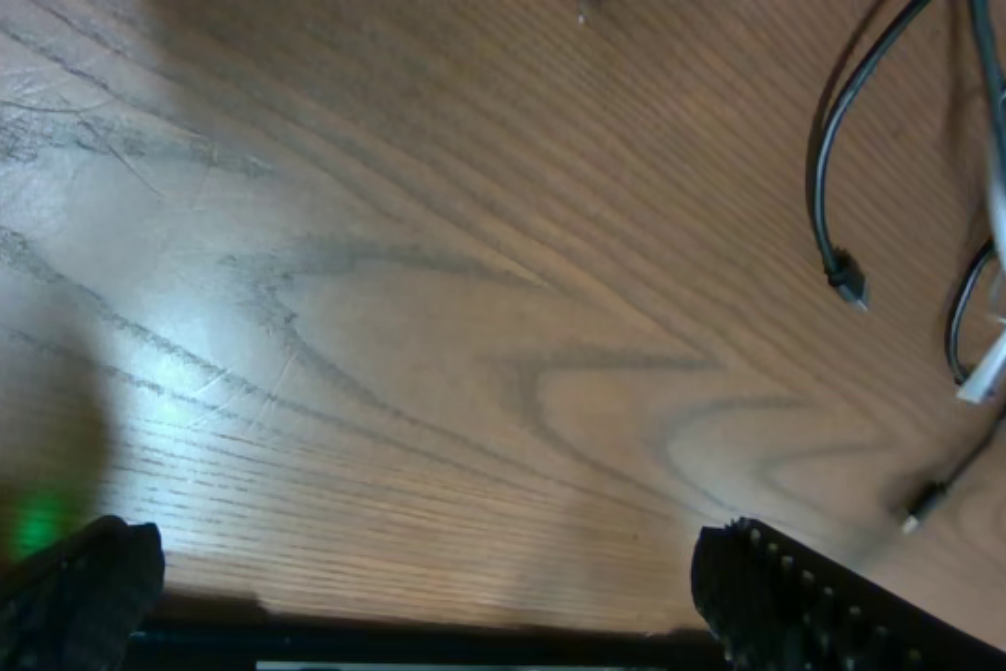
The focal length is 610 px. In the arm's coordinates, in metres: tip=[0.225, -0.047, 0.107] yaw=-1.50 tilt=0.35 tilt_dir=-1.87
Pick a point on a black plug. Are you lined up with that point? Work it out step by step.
Black plug: pixel (845, 280)
Where the gripper would land: (307, 247)
Offset right in the image ≈ 0.236 m
Offset up in the image ≈ -0.046 m
Image right, in the arm's axes = (cos(yaw), sin(yaw)) = (cos(-1.50), sin(-1.50)) = (0.071, -0.997)
Image up, in the arm's axes = (-sin(yaw), cos(yaw)) = (0.997, 0.071)
Move = offset right × image right + offset up × image up = 0.236 × (0.071, -0.997) + (-0.046) × (0.997, 0.071) = (-0.029, -0.239) m
Target = tip + move = (0.225, -0.047) + (-0.029, -0.239) = (0.196, -0.286) m
Distance to move = √((-0.029)² + (-0.239)²) = 0.241 m
Lined up (within 0.02 m)? 0.241 ≥ 0.02, so no
